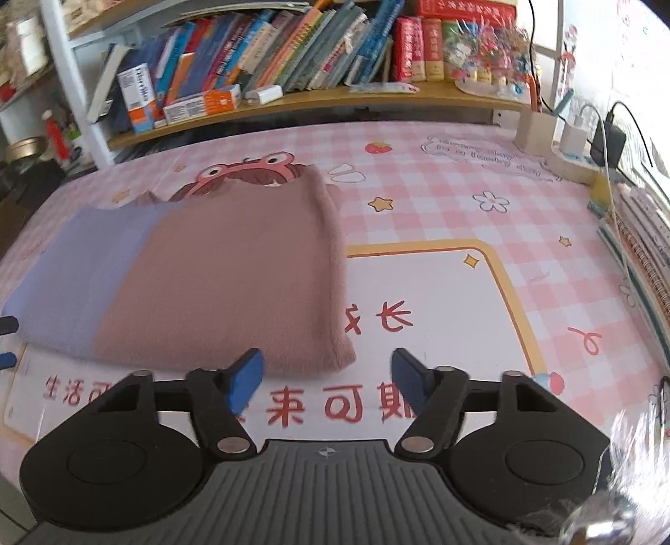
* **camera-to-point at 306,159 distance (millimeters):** 402
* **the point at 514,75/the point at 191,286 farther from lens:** point at 514,75
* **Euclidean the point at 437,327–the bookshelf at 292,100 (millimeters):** 469
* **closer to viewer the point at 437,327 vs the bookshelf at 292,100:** point at 437,327
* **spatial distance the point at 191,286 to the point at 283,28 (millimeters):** 508
